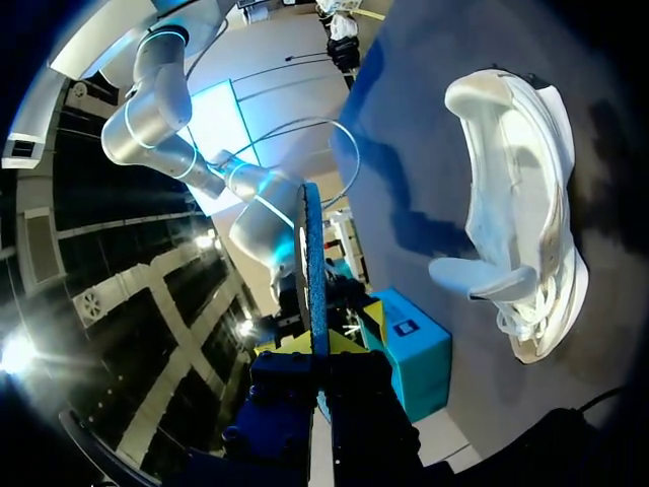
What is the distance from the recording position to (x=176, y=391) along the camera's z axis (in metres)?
2.691

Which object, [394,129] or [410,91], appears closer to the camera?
[410,91]

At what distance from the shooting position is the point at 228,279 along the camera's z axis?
20.148ft

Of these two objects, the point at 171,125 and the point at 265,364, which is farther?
the point at 171,125

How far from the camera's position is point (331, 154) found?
80.20 inches

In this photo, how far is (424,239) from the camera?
42.6 cm

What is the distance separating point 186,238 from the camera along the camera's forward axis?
464.5cm

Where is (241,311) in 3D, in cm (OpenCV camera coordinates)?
(-258.4, 203.1, 632.0)

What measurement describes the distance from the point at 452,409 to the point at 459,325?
0.317 meters

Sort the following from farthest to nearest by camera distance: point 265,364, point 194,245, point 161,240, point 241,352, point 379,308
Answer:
point 241,352
point 194,245
point 161,240
point 379,308
point 265,364

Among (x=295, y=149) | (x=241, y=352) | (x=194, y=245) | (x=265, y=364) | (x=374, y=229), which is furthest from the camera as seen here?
(x=241, y=352)

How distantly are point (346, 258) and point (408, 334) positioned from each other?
1461 millimetres

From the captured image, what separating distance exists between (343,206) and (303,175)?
0.522 meters

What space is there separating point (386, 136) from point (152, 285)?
14.960 ft

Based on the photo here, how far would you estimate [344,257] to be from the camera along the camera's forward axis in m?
2.001

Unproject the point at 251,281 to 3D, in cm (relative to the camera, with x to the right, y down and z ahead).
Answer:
(-85.8, 40.2, 249.1)

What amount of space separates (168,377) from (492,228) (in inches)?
182.01

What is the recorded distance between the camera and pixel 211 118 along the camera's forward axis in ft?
3.862

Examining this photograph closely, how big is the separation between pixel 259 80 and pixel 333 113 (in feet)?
2.900

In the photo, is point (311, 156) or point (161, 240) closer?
point (311, 156)

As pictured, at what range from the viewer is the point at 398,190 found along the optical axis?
0.473m

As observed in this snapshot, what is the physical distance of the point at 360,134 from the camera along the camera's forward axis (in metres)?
0.558

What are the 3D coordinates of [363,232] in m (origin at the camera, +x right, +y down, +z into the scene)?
(0.174, -0.067, 0.903)
